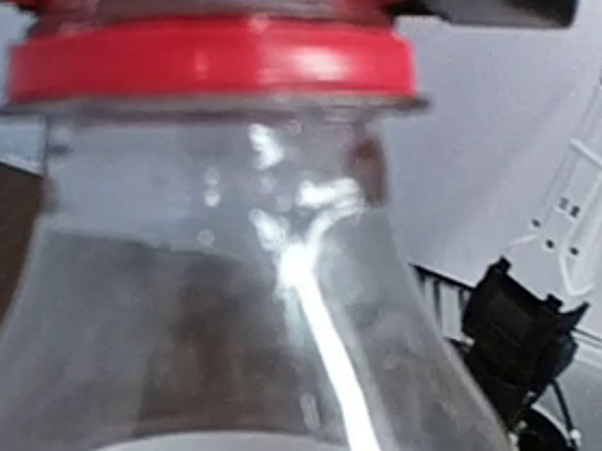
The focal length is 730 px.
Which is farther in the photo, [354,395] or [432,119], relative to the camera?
[432,119]

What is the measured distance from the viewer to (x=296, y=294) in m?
0.056

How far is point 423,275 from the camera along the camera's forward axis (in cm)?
79.7

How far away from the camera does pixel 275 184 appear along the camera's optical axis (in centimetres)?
5.6

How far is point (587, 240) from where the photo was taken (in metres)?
0.471

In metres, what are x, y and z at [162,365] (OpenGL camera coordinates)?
(-0.011, -0.011, -0.055)

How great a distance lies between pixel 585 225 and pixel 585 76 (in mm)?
271

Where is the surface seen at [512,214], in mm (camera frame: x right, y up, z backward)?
(225, 13, -753)

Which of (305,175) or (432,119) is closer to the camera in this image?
(305,175)

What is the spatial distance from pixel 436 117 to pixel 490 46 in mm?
92

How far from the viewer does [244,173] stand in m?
0.055

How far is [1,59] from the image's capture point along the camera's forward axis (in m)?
0.741

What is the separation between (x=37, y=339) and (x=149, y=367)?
0.038 ft

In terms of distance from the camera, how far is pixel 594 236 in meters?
0.470

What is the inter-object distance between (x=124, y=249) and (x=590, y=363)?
76.9 cm

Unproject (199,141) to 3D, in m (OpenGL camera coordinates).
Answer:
(-0.008, 0.006, -0.055)

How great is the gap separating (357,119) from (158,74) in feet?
0.055

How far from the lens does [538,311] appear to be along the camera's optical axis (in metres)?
0.492

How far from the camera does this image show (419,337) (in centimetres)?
6.4

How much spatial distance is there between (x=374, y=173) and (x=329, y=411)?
0.021 metres

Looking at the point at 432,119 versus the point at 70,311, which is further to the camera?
the point at 432,119
